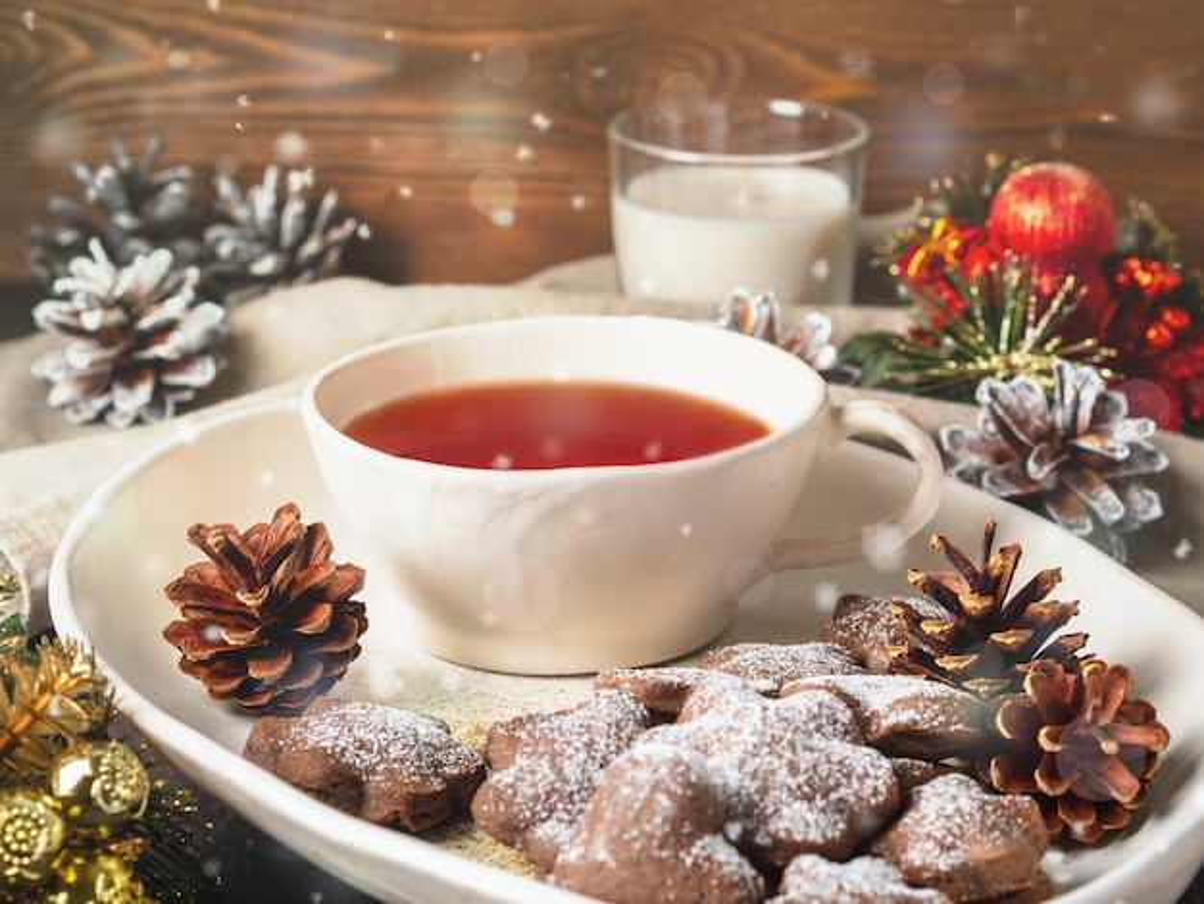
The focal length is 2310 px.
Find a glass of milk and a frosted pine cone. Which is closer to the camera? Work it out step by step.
Glass of milk: at (737, 200), depth ≈ 70.5 cm
Frosted pine cone: at (1062, 452), depth ≈ 55.9 cm
Depths: 55.9 < 70.5
Closer to the camera: frosted pine cone
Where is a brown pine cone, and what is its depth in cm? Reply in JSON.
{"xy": [266, 612], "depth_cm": 45.3}
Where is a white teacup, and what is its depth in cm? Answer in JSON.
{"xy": [591, 518], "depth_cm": 45.2}
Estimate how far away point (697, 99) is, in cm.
77.3
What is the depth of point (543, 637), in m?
0.47
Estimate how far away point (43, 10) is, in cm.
75.4
